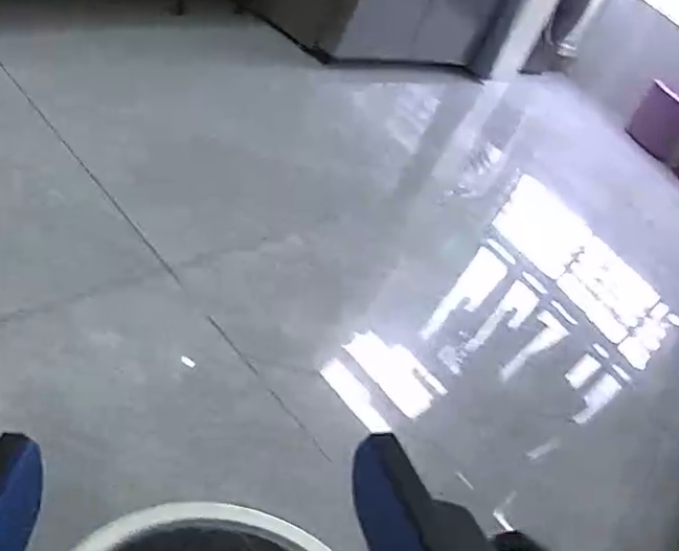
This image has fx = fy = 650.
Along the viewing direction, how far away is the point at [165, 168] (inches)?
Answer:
About 45.3 inches from the camera.
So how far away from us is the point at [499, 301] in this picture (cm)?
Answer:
About 135.4 centimetres from the camera.
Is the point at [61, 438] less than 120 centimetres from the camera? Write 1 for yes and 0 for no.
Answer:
1
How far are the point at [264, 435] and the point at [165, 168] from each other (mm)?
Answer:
roughly 568 millimetres
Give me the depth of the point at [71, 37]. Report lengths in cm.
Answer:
Estimated at 137.1 centimetres.
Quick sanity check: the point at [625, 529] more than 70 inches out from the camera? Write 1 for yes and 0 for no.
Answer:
0
